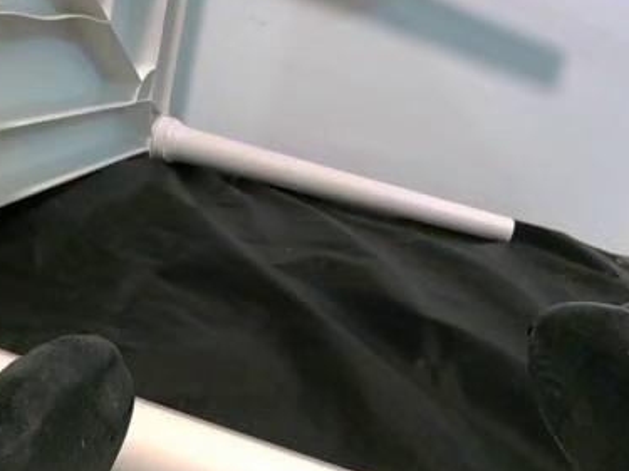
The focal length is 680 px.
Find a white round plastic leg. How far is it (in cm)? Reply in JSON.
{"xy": [175, 141], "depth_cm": 69.6}
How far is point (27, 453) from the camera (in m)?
0.068
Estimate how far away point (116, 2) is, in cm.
56.8
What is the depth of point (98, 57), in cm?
55.7
